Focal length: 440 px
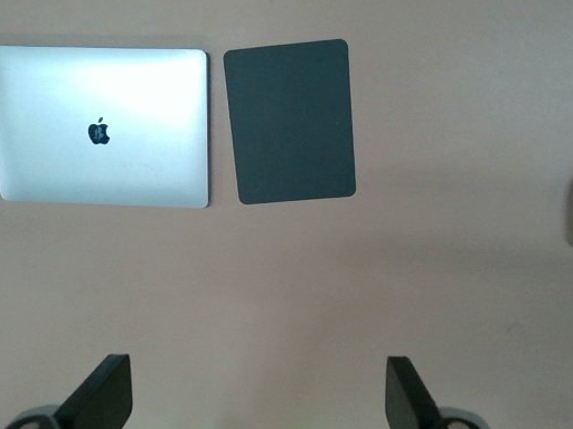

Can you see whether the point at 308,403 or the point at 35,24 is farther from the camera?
point at 308,403
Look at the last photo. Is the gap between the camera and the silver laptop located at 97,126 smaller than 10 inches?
No.
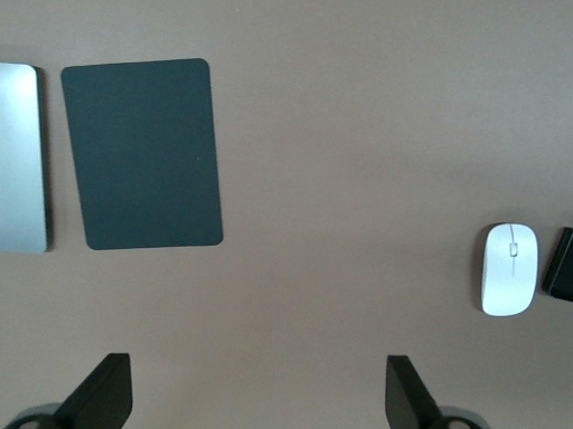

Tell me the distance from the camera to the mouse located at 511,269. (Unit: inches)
19.1
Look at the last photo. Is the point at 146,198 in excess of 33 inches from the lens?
No.
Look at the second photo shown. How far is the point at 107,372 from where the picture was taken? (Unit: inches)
5.2
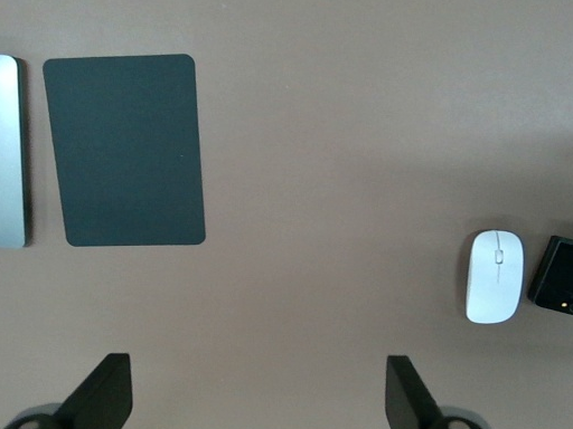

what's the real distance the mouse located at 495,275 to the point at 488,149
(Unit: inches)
5.5
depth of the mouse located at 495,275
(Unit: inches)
18.8
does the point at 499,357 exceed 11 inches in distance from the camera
Yes.
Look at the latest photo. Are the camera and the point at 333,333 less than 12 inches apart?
No.
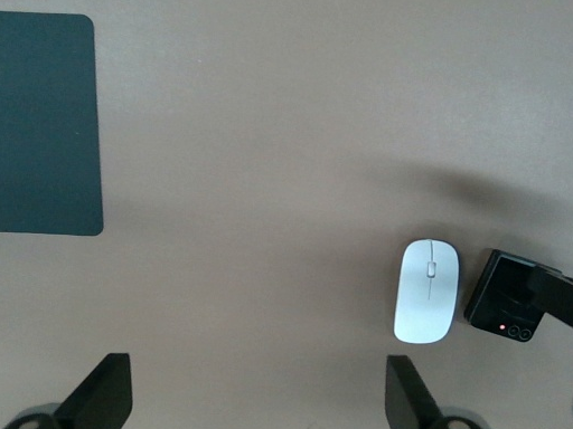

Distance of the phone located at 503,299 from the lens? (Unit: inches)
17.1
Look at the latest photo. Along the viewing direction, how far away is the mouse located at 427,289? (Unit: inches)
16.7
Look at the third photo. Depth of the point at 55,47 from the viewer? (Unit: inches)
17.9
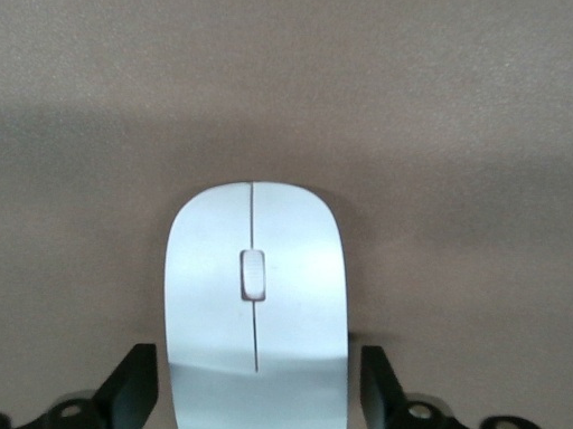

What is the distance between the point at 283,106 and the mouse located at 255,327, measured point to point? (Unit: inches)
2.7
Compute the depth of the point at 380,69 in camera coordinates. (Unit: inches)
5.4
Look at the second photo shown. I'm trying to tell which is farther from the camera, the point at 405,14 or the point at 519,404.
point at 519,404
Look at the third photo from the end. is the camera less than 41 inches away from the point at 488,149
Yes.
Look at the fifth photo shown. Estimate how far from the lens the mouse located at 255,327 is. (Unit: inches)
5.1
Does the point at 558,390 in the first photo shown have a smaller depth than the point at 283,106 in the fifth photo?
No.
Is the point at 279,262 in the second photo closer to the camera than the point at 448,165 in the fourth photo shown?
No.
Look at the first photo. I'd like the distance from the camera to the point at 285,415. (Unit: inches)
27.3
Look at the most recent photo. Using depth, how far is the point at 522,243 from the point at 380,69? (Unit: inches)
2.9
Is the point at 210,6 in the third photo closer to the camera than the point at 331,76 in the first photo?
Yes.
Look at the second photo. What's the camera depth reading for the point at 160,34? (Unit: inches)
18.1
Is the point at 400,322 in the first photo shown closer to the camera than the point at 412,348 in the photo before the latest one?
No.
